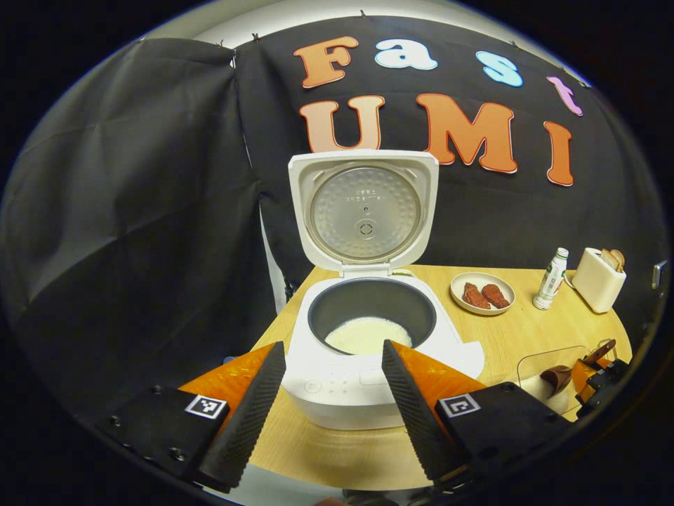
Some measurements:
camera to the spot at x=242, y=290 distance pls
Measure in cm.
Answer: 95.4 centimetres
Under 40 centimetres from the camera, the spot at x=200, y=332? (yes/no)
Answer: no
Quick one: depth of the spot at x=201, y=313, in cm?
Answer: 69.3 centimetres
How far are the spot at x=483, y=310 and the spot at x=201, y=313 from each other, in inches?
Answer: 35.6 inches
